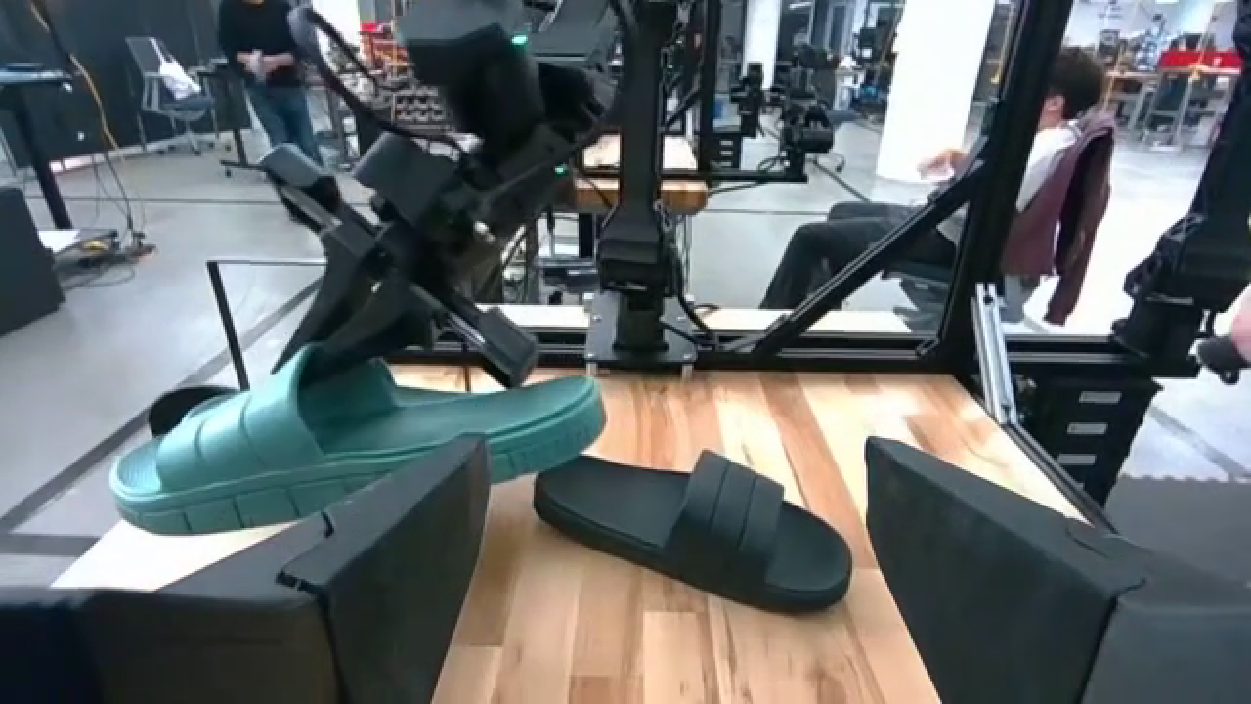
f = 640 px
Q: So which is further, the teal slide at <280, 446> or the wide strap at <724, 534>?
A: the wide strap
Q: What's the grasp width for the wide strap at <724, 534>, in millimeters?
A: 65 mm
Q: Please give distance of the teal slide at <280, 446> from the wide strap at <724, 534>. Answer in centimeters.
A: 27.1 cm
